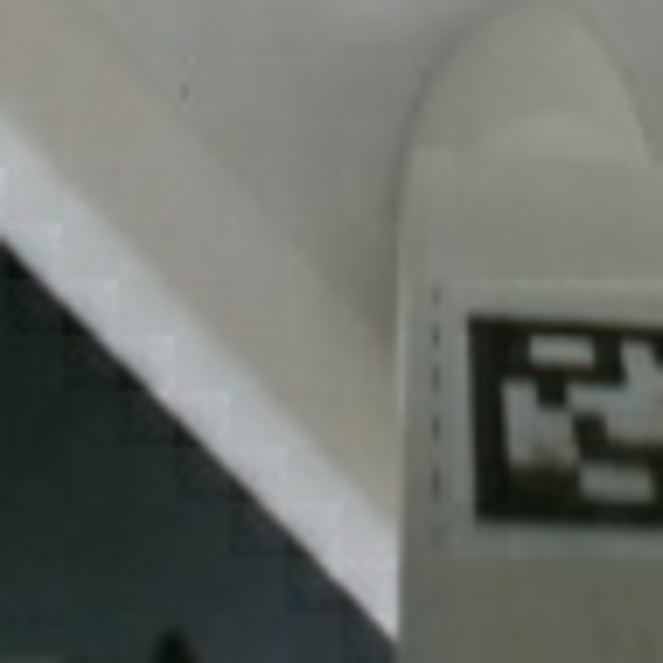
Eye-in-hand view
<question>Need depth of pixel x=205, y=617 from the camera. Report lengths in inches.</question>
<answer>6.5</answer>
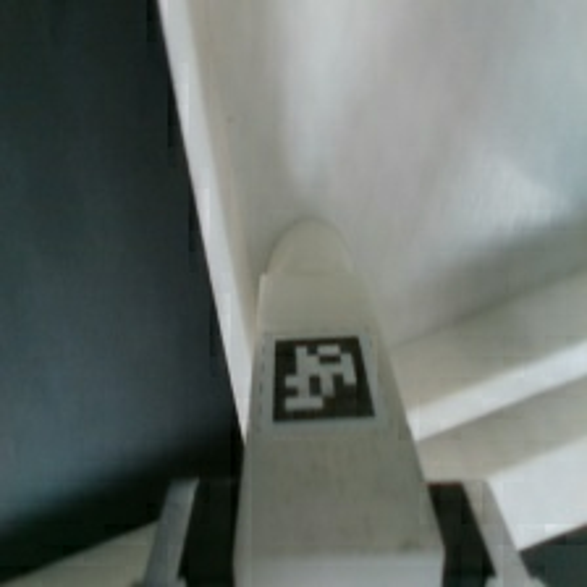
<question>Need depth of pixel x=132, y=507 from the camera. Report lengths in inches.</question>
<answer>6.6</answer>
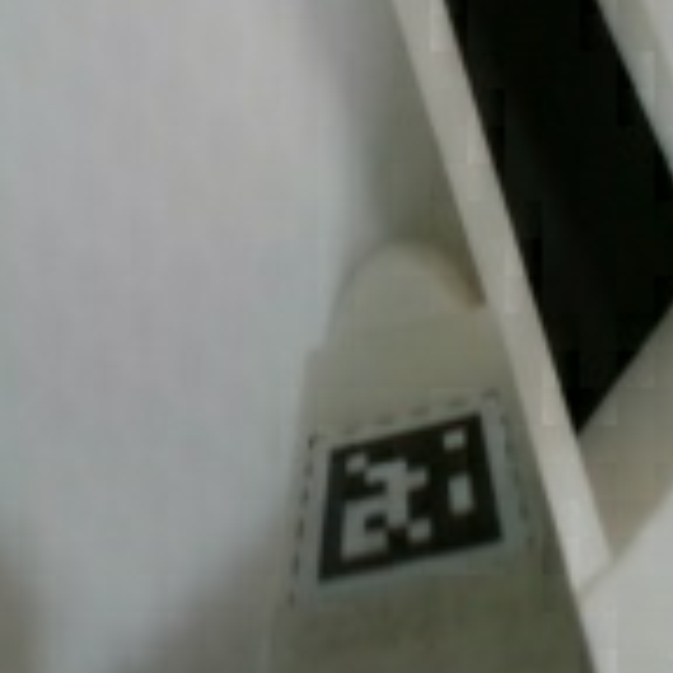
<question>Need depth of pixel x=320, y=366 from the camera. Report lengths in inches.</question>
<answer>4.5</answer>
